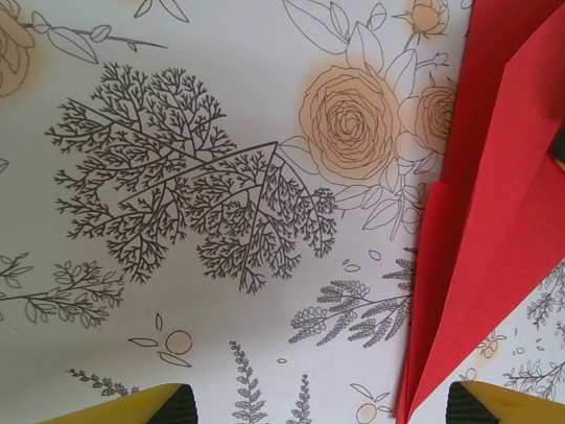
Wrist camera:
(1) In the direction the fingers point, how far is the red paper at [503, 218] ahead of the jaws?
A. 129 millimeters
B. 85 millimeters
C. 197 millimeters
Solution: B
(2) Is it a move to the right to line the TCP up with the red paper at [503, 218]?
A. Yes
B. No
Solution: A
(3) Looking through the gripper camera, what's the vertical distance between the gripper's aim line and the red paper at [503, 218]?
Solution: Up: 12 millimeters.
